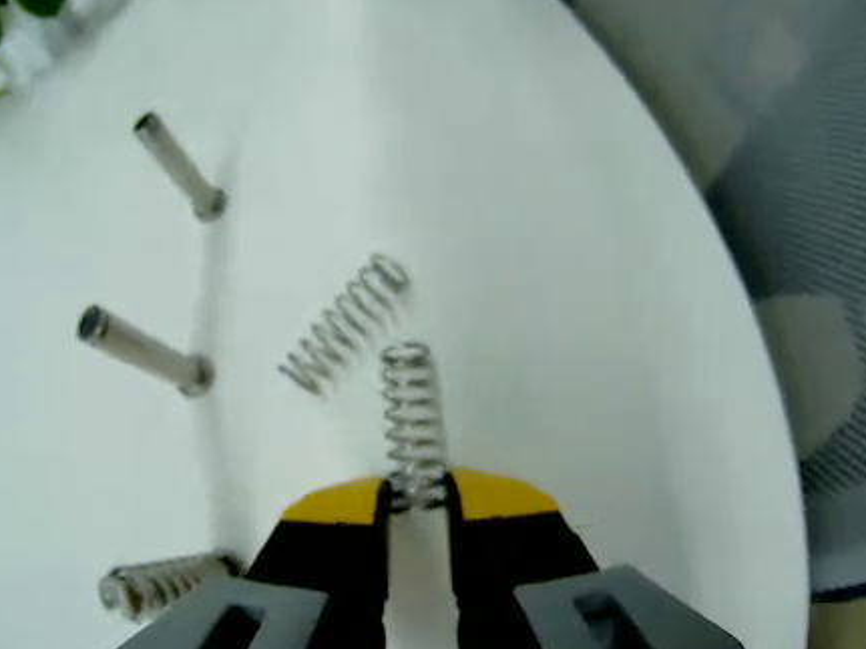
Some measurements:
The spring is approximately 17 millimeters in width.
